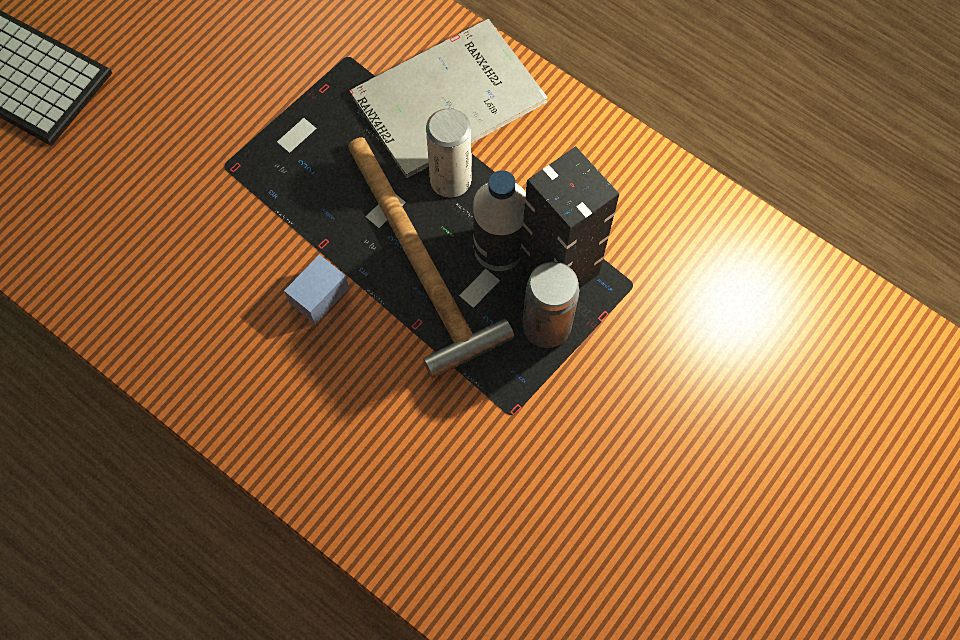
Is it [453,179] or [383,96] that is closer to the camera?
[453,179]

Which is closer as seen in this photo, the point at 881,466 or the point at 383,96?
the point at 881,466

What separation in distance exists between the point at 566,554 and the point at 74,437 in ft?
3.545

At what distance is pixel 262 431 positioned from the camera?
4.310 feet

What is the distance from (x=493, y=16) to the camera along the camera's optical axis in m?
2.302

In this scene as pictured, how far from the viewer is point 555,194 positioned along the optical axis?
118.9cm

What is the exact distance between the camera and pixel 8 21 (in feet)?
4.940

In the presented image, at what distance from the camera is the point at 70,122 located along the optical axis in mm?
1462

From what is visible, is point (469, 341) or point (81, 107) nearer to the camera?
point (469, 341)

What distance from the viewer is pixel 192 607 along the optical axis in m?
1.864

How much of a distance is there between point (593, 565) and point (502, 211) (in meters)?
0.412

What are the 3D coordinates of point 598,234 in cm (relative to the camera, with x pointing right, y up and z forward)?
(13.3, 9.6, 125.5)

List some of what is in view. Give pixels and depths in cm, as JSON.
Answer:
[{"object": "bottle", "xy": [499, 222], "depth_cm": 127.3}, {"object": "block", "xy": [317, 289], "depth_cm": 133.6}]

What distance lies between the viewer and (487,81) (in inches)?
58.13

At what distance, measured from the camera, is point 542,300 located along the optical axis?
1.232 m

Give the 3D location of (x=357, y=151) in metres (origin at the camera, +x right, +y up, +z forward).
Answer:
(-0.156, 0.215, 1.423)

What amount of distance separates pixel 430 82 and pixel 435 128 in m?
0.189

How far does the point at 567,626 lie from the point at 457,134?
0.574m
